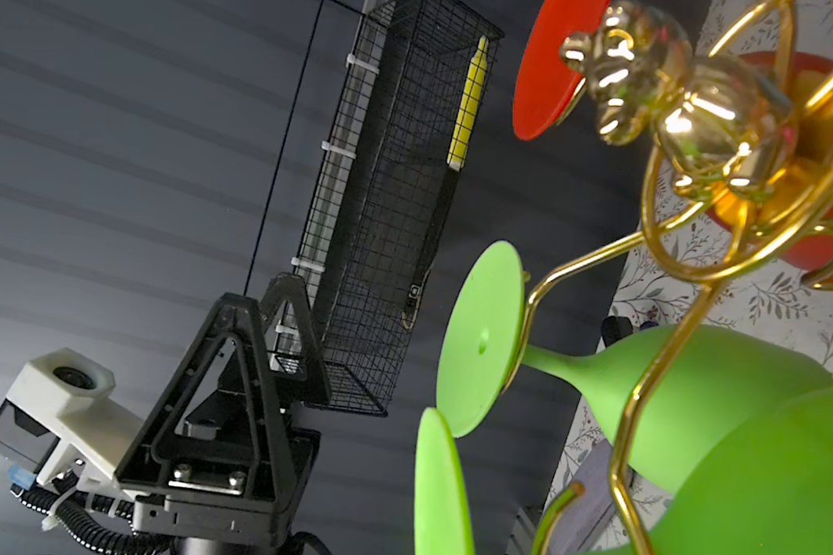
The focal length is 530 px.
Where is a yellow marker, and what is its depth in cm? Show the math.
Location: (478, 61)
Opposite edges: (453, 168), (486, 39)
Span in pixels = √((486 − 453)² + (168 − 39)²) = 133 px
True span ≈ 11.8 cm
Distance = focal length × true span ÷ span in pixels = 530 × 11.8 ÷ 133 = 47.0 cm
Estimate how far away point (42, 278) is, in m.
0.551
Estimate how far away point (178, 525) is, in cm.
22.3
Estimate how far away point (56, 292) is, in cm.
55.6
